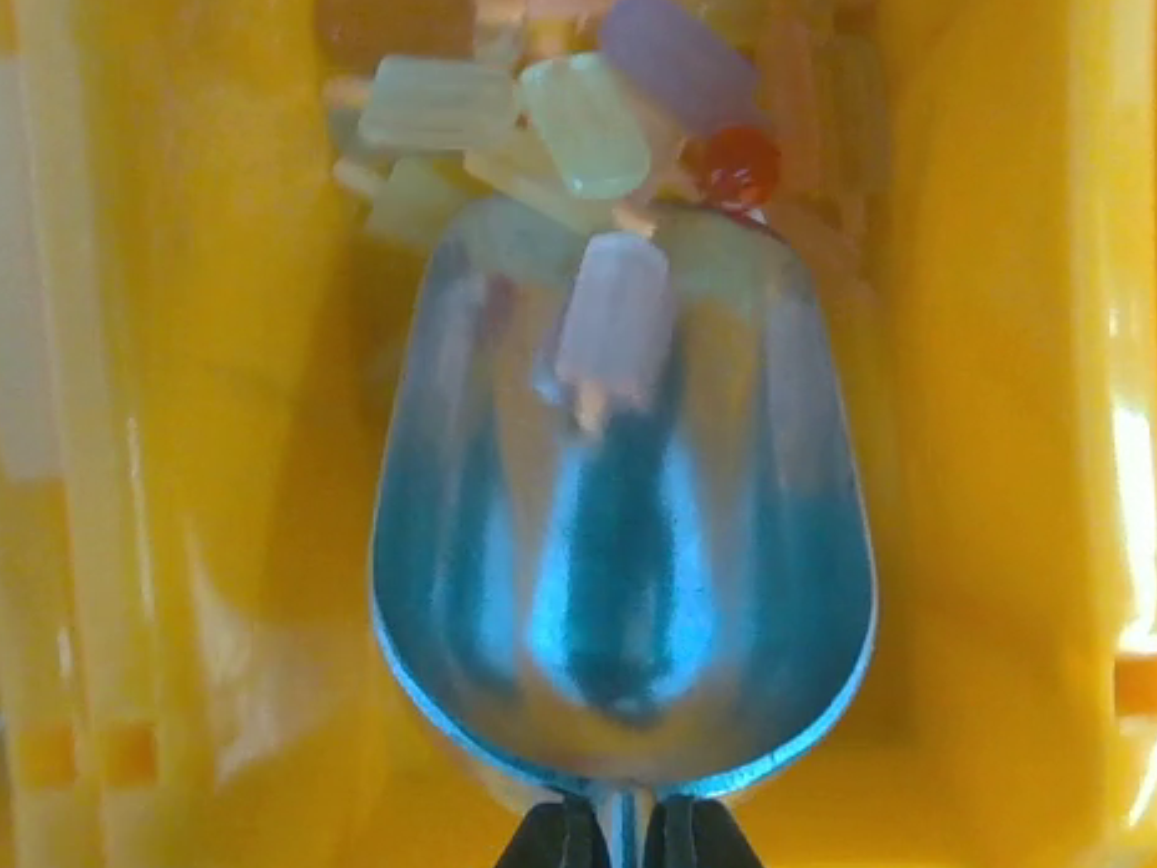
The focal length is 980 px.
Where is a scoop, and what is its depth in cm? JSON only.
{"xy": [623, 608], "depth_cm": 12.4}
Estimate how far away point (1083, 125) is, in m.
0.103
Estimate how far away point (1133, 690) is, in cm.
10.6
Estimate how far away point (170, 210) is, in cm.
11.6
